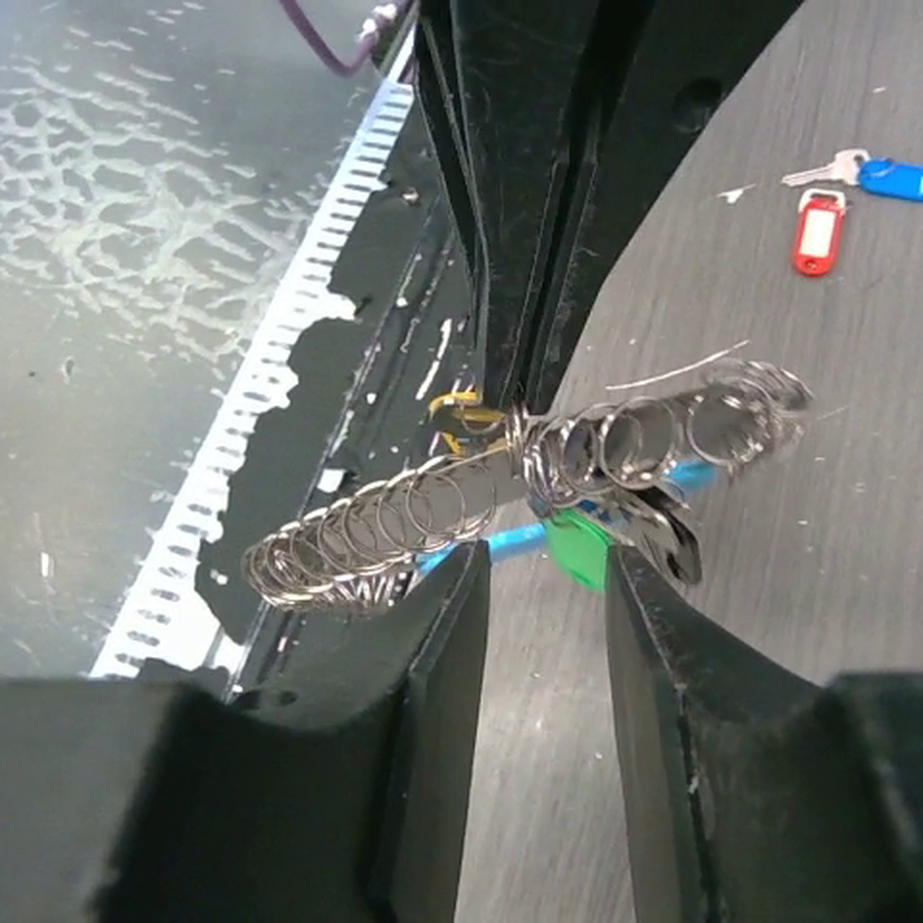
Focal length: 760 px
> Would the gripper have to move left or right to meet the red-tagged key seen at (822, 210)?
right
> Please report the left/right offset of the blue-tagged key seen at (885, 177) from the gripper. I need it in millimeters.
right 189 millimeters
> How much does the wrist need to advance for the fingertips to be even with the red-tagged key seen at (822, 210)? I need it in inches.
11.7 inches
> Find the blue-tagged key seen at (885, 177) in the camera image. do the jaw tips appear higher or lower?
lower
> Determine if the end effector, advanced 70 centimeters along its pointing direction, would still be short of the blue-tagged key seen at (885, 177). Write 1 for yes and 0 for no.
0
